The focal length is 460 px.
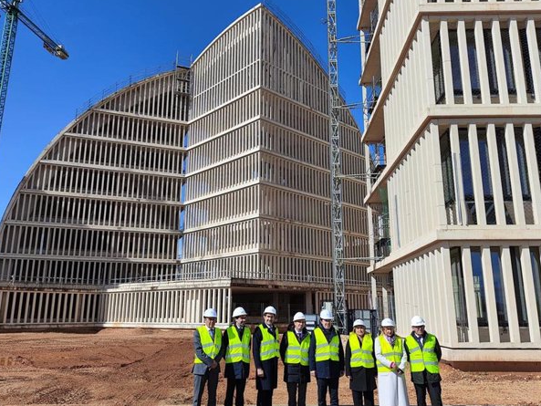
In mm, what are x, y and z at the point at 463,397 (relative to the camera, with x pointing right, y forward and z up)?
(4142, 9732, -4159)

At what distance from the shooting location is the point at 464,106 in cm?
1401

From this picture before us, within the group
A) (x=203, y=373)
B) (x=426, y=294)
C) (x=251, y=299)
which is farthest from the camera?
(x=251, y=299)

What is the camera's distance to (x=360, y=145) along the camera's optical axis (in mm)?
56392

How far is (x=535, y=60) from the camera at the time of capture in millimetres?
14284

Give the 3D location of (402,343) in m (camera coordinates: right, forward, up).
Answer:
(2.32, 7.97, -2.46)

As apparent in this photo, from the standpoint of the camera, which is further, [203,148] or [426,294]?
[203,148]

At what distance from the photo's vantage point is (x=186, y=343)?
83.3 feet

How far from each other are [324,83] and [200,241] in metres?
23.1

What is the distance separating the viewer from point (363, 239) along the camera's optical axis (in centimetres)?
5288

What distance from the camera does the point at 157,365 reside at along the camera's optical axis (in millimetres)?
16554

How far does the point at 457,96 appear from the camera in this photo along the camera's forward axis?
1456cm

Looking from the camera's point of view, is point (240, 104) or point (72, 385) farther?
point (240, 104)

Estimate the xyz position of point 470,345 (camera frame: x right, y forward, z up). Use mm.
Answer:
(5538, 12594, -3943)

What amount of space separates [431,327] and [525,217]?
4.40 metres

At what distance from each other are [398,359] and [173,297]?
3080 centimetres

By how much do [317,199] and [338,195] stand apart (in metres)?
11.9

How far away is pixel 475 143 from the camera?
13920mm

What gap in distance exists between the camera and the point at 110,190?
48.9m

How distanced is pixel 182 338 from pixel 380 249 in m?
13.7

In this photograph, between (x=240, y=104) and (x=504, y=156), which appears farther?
(x=240, y=104)

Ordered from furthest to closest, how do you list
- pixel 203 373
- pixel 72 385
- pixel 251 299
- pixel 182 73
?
pixel 182 73 → pixel 251 299 → pixel 72 385 → pixel 203 373

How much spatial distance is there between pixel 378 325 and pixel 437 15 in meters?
15.5
